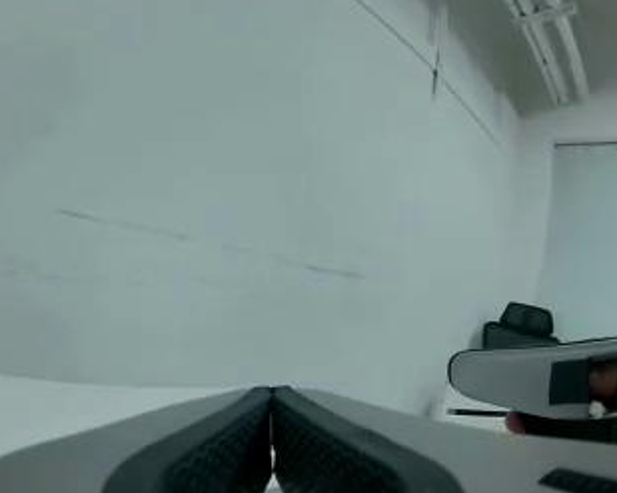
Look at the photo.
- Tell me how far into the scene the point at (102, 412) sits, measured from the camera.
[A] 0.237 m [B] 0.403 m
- B
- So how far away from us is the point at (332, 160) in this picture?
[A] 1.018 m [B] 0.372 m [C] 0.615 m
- A
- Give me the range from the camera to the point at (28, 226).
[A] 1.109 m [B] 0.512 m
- B
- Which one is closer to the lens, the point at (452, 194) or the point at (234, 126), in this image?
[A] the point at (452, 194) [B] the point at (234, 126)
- B
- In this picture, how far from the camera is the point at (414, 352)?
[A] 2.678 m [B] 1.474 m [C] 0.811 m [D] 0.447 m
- B
